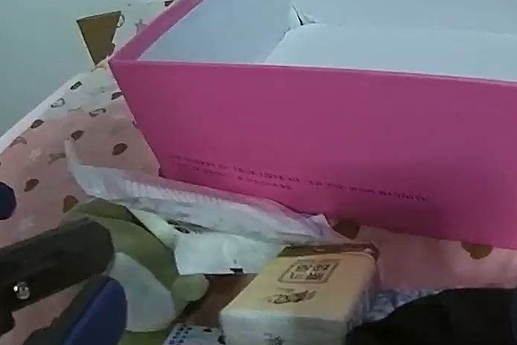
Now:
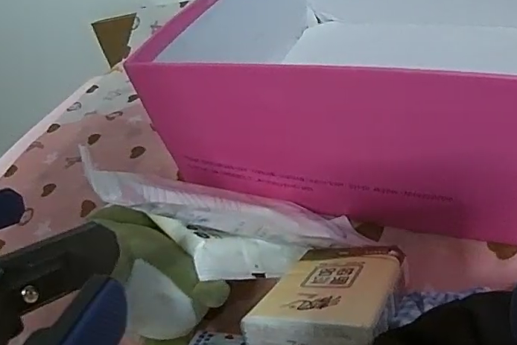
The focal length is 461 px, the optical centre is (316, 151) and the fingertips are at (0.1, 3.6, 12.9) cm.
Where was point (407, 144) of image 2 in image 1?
[384, 148]
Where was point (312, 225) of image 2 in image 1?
[290, 222]
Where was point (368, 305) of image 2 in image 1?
[343, 300]
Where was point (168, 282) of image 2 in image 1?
[149, 275]
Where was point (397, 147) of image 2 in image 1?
[374, 150]
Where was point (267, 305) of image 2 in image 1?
[244, 299]
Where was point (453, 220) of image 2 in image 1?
[428, 220]
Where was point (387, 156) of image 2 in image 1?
[364, 158]
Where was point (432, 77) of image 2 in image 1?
[409, 85]
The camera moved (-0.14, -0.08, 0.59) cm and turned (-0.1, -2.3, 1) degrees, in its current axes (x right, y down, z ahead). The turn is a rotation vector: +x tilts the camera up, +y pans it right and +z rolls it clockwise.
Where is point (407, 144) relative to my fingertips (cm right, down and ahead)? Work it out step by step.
Match in image 1: (384, 148)
Lens distortion: small
Without the rotation = (384, 148) rotated by (0.1, 2.3, -1) degrees = (403, 146)
Parallax in x = 403 − 407 = -4 px, too small to triangulate
Estimated depth ≈ 20.4 cm
Right of the camera = (x − centre x) × depth / focal length = (407 − 316) × 20.4 / 461 = 4.0 cm
Down from the camera = (y − centre y) × depth / focal length = (144 − 151) × 20.4 / 461 = -0.3 cm
From the fingertips = (right, down, depth) − fingertips = (4.0, -0.3, 20.4) − (0.1, 3.6, 12.9) = (3.9, -3.9, 7.5) cm
Would closing now pinch that exact spot? no
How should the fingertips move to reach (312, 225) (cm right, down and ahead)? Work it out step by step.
Match in image 1: (290, 222)
Lens distortion: small
Without the rotation = (290, 222) rotated by (0.1, 2.3, -1) degrees = (310, 221)
Parallax in y = 221 − 225 = -4 px, too small to triangulate
Estimated depth ≈ 23.3 cm
Right of the camera = (x − centre x) × depth / focal length = (312 − 316) × 23.3 / 461 = -0.2 cm
Down from the camera = (y − centre y) × depth / focal length = (225 − 151) × 23.3 / 461 = 3.7 cm
From the fingertips = (right, down, depth) − fingertips = (-0.2, 3.7, 23.3) − (0.1, 3.6, 12.9) = (-0.3, 0.1, 10.4) cm
Would closing now pinch that exact spot? no
